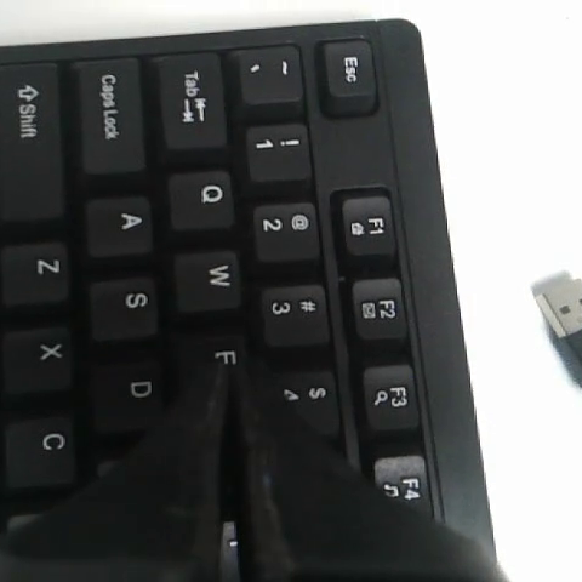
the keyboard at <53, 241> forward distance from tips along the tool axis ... 28 millimeters
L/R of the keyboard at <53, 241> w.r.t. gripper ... Left
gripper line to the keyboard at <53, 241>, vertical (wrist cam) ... 32 millimeters up
